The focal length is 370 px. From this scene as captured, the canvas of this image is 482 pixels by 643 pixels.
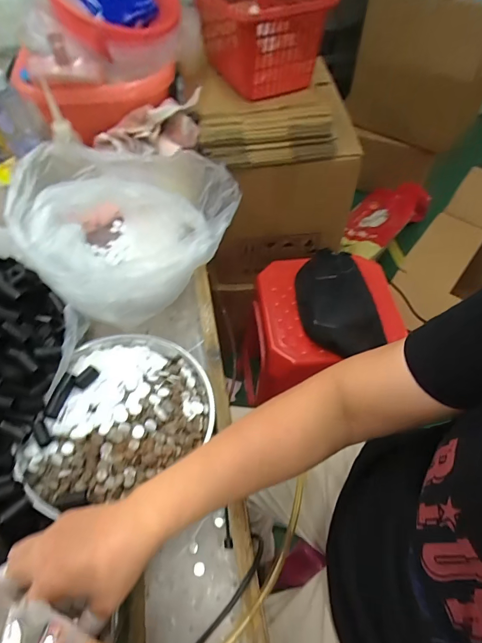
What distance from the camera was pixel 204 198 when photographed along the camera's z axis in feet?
1.922

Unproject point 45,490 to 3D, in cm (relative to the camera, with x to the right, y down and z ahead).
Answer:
(-21.4, 18.6, 38.7)

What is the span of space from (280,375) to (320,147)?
0.438 m

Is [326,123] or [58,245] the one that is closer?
[58,245]

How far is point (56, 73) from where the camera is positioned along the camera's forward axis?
642 mm

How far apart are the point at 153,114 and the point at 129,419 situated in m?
0.542

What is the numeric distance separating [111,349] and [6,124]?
48.2 centimetres

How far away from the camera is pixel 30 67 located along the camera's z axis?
2.162ft

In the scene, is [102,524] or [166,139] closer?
[102,524]

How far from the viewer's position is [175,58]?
2.505 ft

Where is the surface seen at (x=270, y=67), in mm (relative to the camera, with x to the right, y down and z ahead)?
(55, -452, 749)

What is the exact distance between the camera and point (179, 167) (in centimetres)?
55.5

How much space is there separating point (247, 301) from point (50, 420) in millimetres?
673

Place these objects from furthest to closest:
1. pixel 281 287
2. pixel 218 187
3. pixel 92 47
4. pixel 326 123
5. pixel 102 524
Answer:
pixel 281 287, pixel 326 123, pixel 92 47, pixel 218 187, pixel 102 524

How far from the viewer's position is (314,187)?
86.9 centimetres

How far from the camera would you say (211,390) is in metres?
0.455

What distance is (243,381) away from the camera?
1.215m

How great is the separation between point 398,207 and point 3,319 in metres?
1.447

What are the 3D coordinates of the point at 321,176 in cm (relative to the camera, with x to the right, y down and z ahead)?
(16.9, -29.6, 83.1)

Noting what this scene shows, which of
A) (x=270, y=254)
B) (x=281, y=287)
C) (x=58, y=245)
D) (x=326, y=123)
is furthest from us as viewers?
(x=270, y=254)

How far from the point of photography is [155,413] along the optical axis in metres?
0.417

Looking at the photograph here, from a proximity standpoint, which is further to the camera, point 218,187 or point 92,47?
point 92,47

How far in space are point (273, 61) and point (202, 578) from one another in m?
0.824
